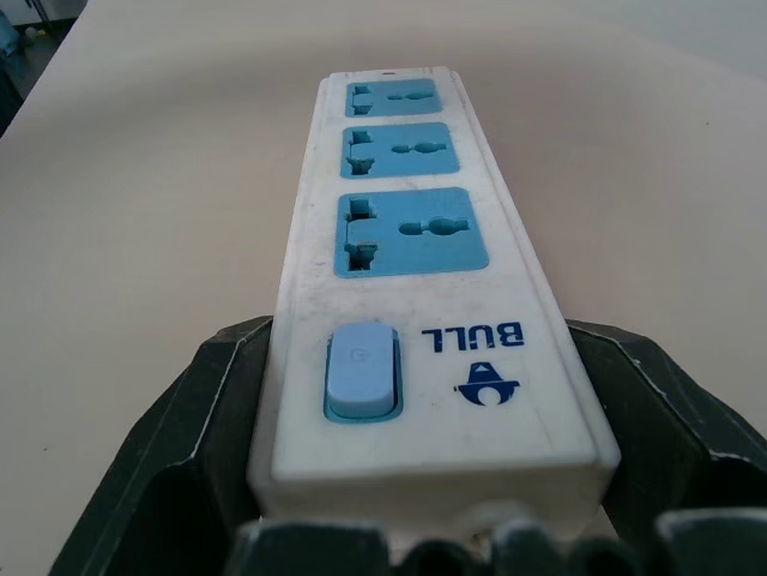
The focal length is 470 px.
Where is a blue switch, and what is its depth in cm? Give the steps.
Location: (363, 393)
Opposite edges: (326, 372), (398, 372)
Size in pixels = 398 - 326 = 72 px
Real size ≈ 1.1 cm
Distance from the camera = focal length * real size / size in pixels = 470 * 1.1 / 72 = 7.2 cm
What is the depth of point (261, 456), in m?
0.068
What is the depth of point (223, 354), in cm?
7.2
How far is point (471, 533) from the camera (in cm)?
7.1
